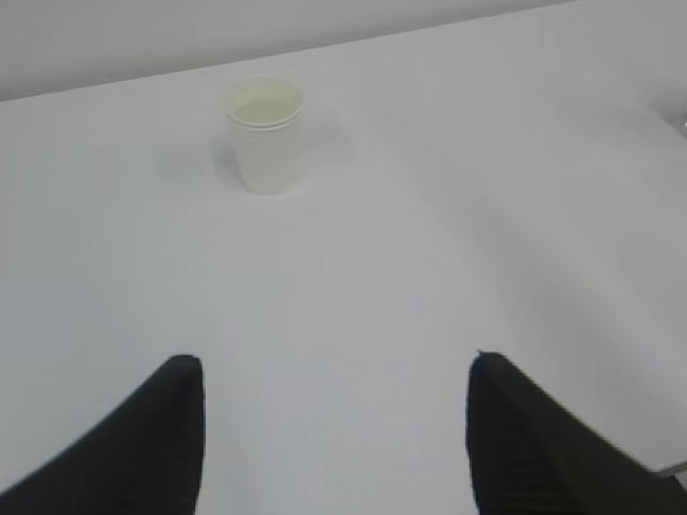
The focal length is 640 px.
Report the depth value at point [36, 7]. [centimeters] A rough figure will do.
64 cm
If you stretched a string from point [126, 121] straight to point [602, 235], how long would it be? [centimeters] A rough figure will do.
47 cm
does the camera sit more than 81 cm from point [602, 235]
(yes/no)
no
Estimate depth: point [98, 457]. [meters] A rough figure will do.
0.08 m
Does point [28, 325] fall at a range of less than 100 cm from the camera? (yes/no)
yes
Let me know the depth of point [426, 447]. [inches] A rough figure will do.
16 in
